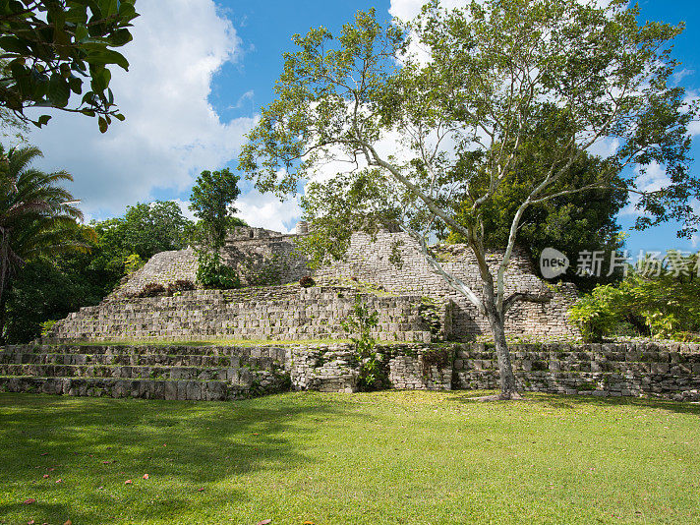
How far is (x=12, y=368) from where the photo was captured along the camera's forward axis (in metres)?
11.6

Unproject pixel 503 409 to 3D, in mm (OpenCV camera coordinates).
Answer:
(2834, 2704, 7955)

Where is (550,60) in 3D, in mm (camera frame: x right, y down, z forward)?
(4188, -4228, 9010)

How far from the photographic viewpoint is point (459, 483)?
3947 millimetres

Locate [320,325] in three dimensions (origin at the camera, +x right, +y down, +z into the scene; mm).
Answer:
(-956, 2036, 14096)

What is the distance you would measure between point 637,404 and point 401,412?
4.85m

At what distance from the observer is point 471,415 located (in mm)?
7422

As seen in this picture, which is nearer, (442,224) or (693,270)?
(693,270)

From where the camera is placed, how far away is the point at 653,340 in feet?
39.8

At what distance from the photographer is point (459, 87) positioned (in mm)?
10090

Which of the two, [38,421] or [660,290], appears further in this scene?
[660,290]

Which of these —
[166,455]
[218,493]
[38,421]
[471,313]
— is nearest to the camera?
[218,493]

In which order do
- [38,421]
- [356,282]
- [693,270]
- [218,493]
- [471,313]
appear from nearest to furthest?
[218,493] → [38,421] → [693,270] → [471,313] → [356,282]

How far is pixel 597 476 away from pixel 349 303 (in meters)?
10.3

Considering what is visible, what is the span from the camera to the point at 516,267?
16.2m

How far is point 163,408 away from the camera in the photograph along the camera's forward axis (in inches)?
303

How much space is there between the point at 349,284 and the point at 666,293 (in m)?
11.5

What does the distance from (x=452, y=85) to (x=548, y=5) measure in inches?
94.0

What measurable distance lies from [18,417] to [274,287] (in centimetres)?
1241

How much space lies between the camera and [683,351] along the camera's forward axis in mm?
9943

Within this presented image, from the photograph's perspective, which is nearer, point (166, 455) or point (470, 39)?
point (166, 455)

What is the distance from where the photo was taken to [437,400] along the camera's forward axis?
8975 millimetres

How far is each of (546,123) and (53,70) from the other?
9820 millimetres
